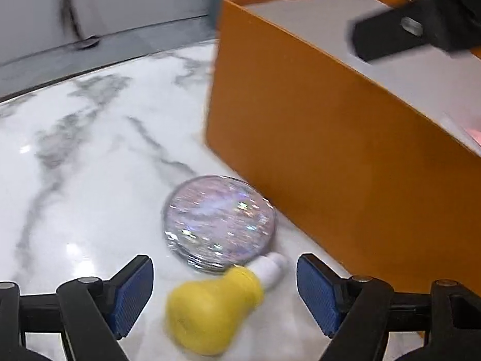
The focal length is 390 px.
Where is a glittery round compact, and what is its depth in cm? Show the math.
Location: (218, 223)
Opposite edges: (176, 188), (257, 256)
Size in the image = sqrt((257 - 176)^2 + (256 - 188)^2) = 106 px
True size: about 6.8 cm
Depth = focal length * true size / size in the image = 390 * 6.8 / 106 = 25.0 cm
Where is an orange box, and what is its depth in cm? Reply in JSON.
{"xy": [399, 202], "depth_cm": 18.4}
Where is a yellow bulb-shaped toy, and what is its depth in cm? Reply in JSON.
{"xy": [204, 312], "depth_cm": 16.7}
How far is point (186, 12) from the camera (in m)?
1.402
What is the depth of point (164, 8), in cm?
133.2
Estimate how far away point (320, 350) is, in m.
0.194
